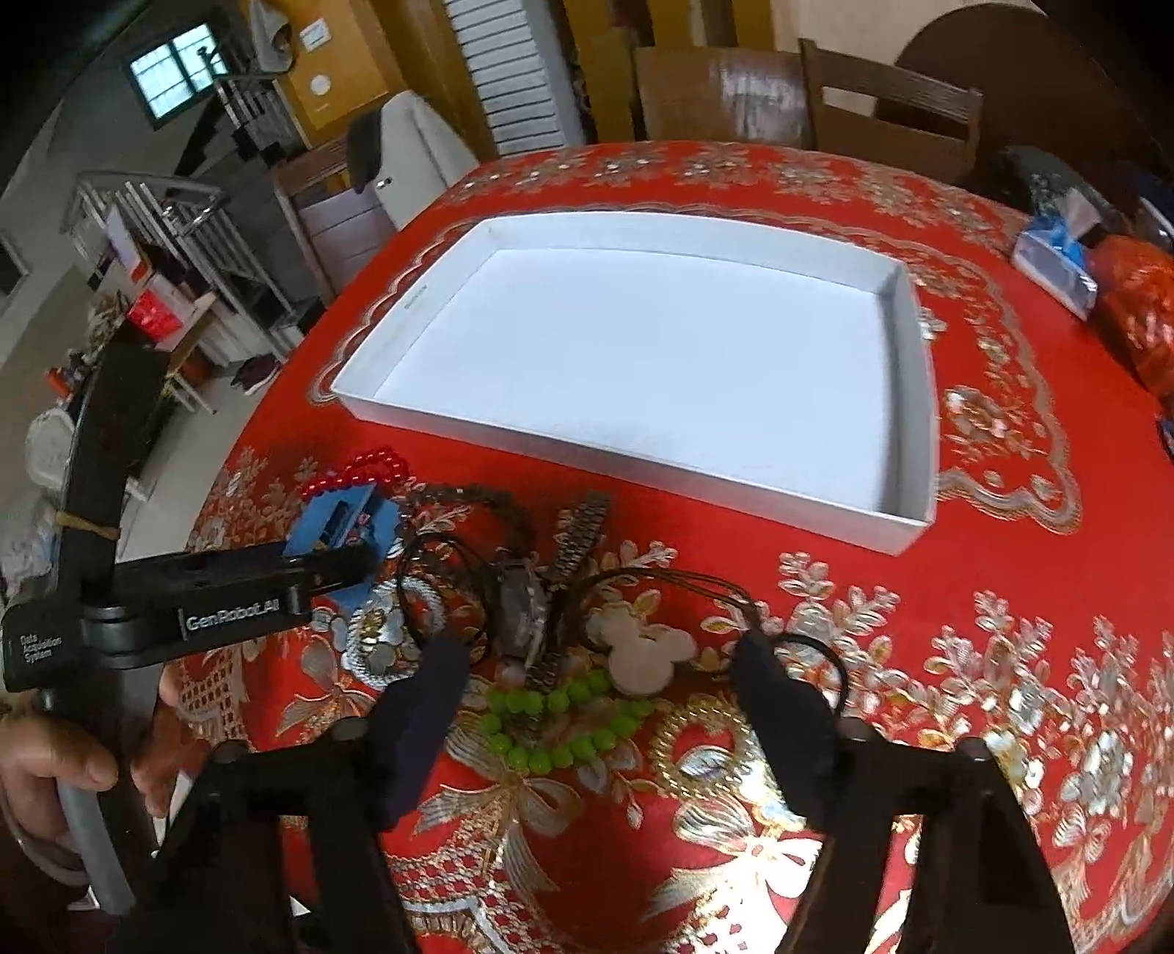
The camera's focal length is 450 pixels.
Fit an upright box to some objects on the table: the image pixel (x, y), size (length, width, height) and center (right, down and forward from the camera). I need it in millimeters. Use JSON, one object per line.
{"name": "white mickey-shaped pendant", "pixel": [642, 658], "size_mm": [43, 32, 18], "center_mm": [17, 64, 165]}
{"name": "white cardboard tray", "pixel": [784, 376], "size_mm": [350, 219, 31], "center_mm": [24, -96, 257]}

